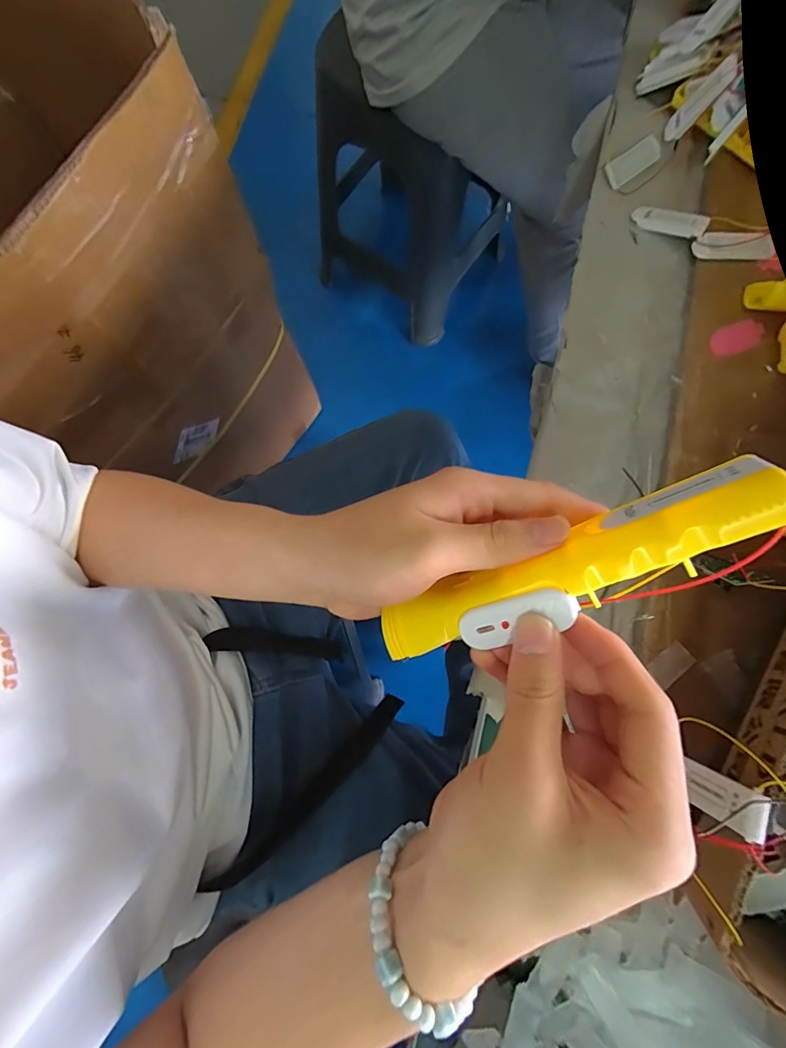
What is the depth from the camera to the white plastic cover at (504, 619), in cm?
18.1
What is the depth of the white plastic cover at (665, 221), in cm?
36.4
